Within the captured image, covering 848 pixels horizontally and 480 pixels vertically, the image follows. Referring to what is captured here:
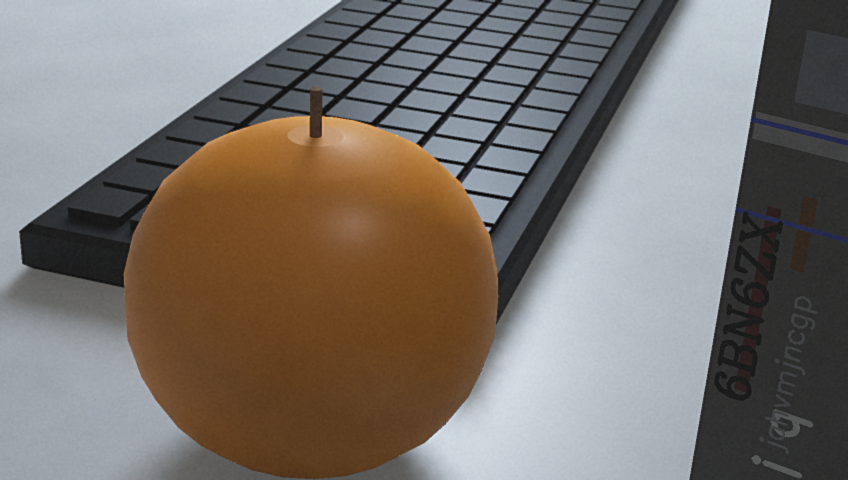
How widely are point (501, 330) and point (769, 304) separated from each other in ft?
0.39

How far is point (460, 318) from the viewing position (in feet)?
0.87

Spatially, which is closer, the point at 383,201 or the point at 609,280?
the point at 383,201

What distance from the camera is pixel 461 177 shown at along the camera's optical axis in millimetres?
406

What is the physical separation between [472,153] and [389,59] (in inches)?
3.54

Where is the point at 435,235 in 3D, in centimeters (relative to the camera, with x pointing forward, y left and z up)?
(26.2, -0.2, 0.1)

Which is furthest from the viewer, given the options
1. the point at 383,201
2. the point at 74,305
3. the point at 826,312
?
the point at 74,305

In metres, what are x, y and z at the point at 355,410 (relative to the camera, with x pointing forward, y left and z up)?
(0.257, 0.013, -0.033)

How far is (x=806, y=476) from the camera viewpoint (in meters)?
0.25

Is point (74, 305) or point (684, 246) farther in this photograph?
point (684, 246)

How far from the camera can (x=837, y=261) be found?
23.2cm

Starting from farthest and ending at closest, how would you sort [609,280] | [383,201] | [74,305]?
[609,280] → [74,305] → [383,201]

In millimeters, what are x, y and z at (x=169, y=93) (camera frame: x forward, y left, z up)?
(497, 94, 54)

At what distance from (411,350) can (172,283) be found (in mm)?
48

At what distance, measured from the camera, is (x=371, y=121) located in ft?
1.43

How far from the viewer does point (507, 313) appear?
361mm

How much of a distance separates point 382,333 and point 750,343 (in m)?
0.07

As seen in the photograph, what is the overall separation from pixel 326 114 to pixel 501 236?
3.75 inches

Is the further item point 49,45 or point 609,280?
point 49,45

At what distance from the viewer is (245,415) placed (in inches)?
10.15

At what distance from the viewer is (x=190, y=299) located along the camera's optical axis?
25.5cm

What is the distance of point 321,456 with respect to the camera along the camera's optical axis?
265 mm
